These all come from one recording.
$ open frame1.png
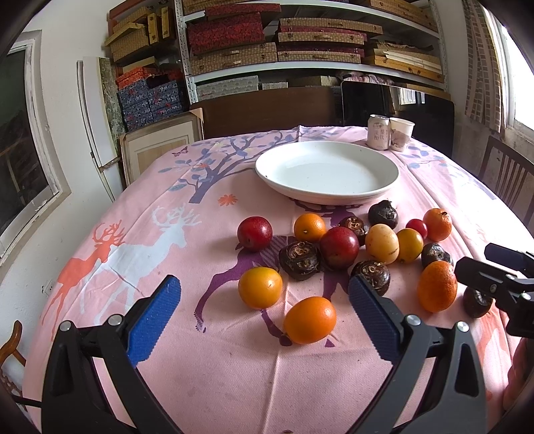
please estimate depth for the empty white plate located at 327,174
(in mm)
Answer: 356 millimeters.
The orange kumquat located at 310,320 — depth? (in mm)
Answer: 131 millimeters.
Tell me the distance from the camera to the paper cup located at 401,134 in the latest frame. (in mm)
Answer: 415 millimeters.
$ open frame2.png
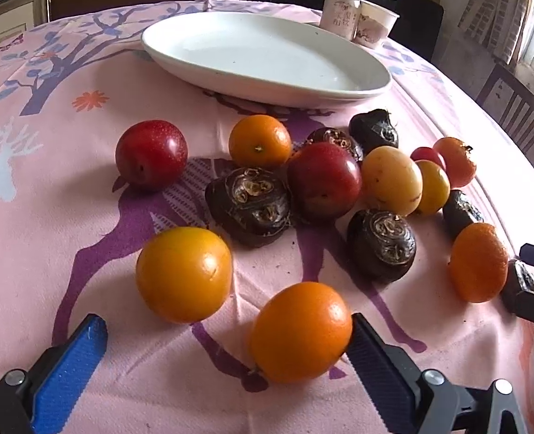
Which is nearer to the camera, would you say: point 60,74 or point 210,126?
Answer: Point 210,126.
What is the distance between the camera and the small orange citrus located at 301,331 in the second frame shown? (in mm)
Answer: 90 millimeters.
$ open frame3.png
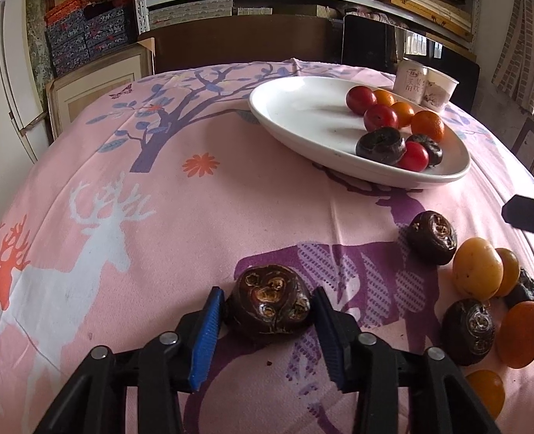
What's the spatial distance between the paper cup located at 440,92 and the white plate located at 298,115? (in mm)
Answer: 340 millimeters.
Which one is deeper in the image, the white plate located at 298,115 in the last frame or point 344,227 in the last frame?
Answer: The white plate located at 298,115 in the last frame.
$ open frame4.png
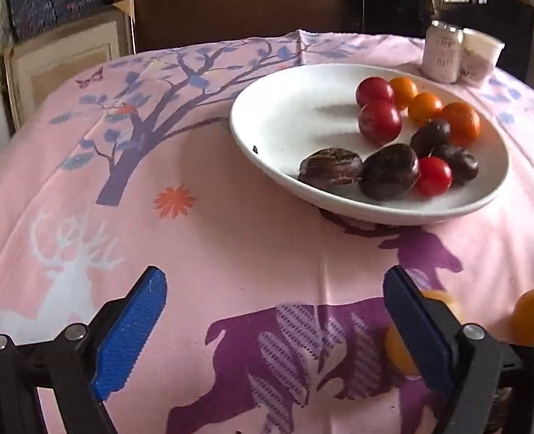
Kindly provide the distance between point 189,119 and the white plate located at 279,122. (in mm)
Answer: 101 millimeters.
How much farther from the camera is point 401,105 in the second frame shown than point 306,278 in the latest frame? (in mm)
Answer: 121 millimeters.
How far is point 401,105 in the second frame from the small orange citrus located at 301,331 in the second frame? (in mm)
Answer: 307 millimeters.
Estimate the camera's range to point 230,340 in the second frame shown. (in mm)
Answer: 112 millimeters.
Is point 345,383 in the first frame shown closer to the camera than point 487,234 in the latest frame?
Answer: Yes.
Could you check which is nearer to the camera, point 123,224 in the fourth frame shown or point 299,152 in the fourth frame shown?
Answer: Point 123,224 in the fourth frame shown.
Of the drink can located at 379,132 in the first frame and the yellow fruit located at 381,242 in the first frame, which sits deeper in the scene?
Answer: The drink can.
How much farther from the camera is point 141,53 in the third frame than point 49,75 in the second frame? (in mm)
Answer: 558 millimeters.
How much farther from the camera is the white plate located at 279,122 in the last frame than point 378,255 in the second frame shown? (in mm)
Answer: 144 millimeters.
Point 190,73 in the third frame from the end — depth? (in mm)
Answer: 185 millimeters.
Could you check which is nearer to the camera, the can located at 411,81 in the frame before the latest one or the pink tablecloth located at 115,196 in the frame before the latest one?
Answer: The pink tablecloth.
